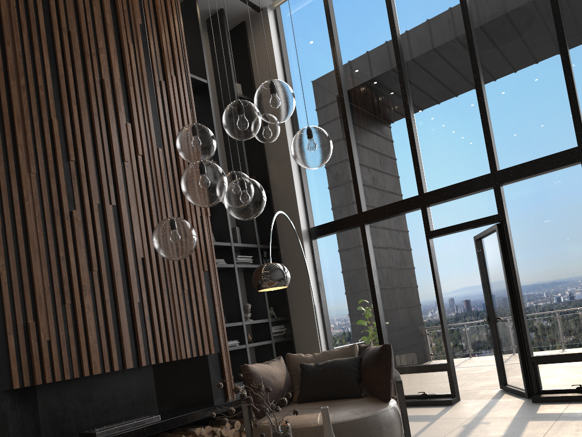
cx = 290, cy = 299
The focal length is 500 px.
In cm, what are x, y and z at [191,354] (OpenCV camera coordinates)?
(-108, 60, 540)

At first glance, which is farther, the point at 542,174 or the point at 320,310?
the point at 320,310

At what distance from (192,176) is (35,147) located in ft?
8.94

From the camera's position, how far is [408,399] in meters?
6.20

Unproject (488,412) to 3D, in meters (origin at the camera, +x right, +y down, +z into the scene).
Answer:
(2.02, 1.15, 5.10)

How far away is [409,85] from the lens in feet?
20.2

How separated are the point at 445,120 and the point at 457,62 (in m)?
0.64

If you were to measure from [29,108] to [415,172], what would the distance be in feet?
13.7

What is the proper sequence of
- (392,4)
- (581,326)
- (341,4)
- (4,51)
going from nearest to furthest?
1. (4,51)
2. (581,326)
3. (392,4)
4. (341,4)

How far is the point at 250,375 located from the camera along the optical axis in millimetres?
4549

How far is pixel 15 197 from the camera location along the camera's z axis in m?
4.18

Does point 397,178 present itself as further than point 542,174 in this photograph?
Yes

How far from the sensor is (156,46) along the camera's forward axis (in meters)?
5.71

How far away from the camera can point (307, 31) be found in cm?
703

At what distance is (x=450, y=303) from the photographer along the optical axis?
23.4 meters

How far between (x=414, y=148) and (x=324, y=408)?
15.1ft

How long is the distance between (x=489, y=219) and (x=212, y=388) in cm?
362

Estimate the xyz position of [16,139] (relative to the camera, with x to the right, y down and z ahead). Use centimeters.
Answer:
(-235, -137, 426)

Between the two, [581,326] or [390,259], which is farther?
[390,259]

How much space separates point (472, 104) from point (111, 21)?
160 inches

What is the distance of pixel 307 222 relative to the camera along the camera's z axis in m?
7.06

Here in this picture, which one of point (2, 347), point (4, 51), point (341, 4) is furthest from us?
point (341, 4)

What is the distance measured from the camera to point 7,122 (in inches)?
166
